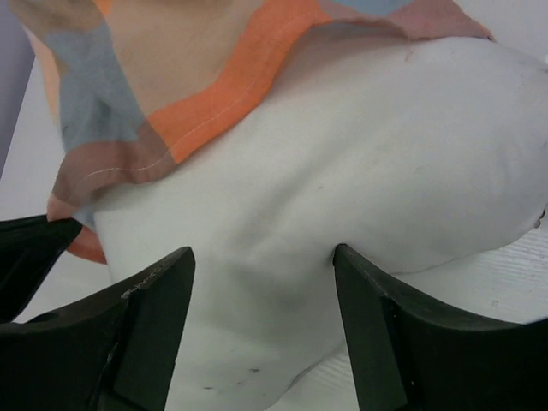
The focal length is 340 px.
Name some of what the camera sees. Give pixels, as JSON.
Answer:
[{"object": "pillow", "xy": [385, 154]}, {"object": "pillowcase", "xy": [172, 77]}]

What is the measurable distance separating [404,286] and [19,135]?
75.3 cm

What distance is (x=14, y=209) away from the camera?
1.860 ft

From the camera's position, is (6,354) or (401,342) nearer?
(6,354)

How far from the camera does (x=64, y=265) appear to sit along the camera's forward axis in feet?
1.496

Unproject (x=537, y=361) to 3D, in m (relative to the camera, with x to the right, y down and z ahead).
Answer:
(0.030, 0.017, 0.038)

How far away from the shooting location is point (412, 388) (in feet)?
0.214

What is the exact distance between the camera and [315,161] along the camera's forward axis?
6.05 inches

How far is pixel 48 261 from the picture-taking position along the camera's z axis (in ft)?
0.789

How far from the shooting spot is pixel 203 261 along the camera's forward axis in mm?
173

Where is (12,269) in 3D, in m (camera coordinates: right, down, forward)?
(-0.175, 0.038, 0.221)

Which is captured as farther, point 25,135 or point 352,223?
point 25,135

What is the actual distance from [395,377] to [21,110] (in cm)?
79.2

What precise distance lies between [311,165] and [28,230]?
0.200 metres

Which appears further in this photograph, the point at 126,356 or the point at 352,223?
the point at 352,223

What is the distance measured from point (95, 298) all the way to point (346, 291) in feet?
0.272

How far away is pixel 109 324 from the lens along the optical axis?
0.238 feet

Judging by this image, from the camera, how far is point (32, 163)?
57.2 centimetres
